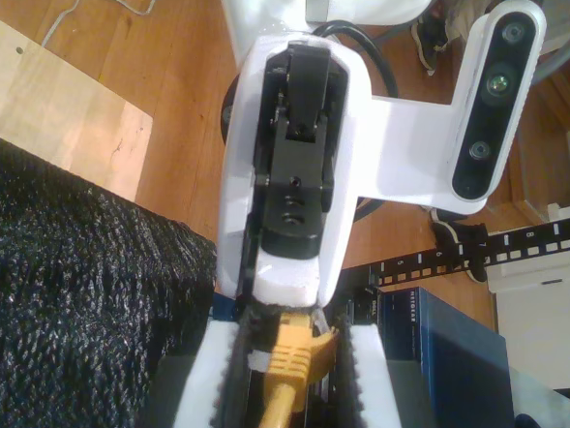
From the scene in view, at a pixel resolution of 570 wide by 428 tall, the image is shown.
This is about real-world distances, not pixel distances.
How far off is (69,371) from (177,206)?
4.668 ft

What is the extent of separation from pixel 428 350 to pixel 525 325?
10.200 feet

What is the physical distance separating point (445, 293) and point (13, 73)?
278.5 cm

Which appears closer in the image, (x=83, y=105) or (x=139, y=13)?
(x=83, y=105)

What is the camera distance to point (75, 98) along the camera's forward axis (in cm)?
71.4

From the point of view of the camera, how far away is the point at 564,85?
435.7cm

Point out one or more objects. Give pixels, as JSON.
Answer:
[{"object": "orange boot", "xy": [289, 360]}]

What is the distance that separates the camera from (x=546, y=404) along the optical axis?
0.946 m

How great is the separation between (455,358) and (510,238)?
5.97 inches

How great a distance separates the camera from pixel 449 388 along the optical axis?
0.602m

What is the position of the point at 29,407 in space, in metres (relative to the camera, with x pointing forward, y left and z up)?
(0.503, 0.214, -0.162)

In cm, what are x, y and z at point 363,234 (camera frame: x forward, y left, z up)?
(272.9, -36.4, -9.7)

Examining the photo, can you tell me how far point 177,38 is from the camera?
211.8 centimetres

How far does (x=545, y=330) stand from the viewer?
3292 millimetres

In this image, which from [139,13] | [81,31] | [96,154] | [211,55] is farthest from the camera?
[211,55]

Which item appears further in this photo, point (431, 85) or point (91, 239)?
point (431, 85)

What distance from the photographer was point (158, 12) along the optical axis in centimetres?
207.4

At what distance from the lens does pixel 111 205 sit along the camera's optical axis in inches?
23.88
